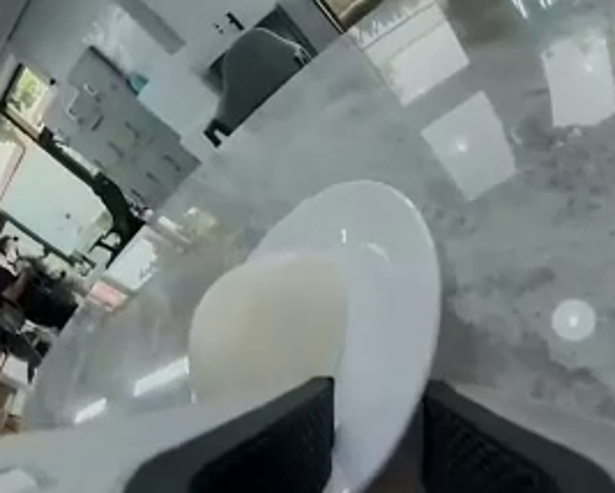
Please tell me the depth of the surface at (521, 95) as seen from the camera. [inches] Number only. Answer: 5.8
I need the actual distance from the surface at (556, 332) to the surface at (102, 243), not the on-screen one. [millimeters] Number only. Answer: 4797
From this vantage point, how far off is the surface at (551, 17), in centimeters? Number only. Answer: 16.0
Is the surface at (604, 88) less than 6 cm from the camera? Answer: no
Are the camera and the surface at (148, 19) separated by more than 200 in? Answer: no
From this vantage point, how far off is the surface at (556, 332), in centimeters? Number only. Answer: 8.7
